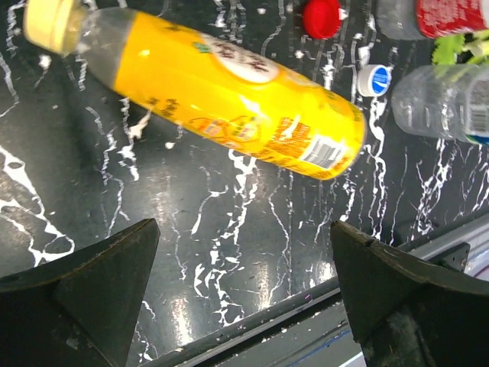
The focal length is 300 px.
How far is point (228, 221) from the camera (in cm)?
27.2
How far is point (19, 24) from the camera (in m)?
0.17
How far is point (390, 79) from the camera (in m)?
0.32
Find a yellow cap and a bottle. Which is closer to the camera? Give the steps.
Yellow cap: at (46, 17), depth ≈ 14.3 cm
Bottle: at (218, 89), depth ≈ 17.1 cm
Comparison: 14.3 < 17.1
Closer to the camera: yellow cap
